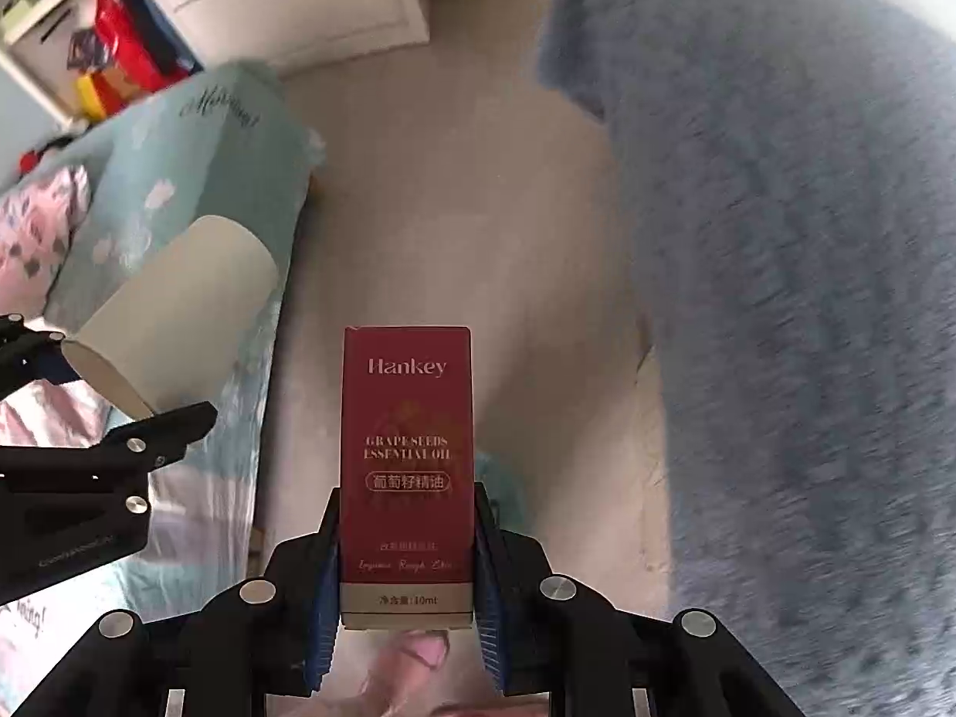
Please work out how wide the small carton is. [centimetres]

The small carton is roughly 2.8 cm across.

how far away is the small carton from the camera in this shot
[centimetres]

The distance from the camera to the small carton is 10.1 cm.

